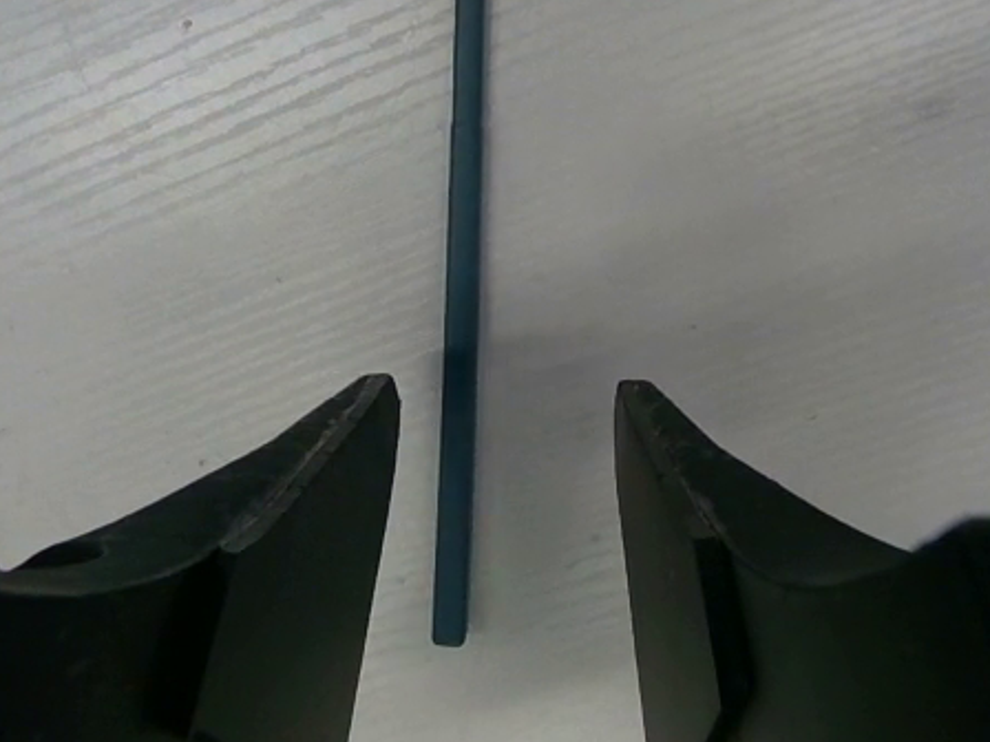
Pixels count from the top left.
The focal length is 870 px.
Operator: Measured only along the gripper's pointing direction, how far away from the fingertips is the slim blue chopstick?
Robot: approx. 52 millimetres
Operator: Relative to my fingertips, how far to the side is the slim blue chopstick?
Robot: 6 millimetres left
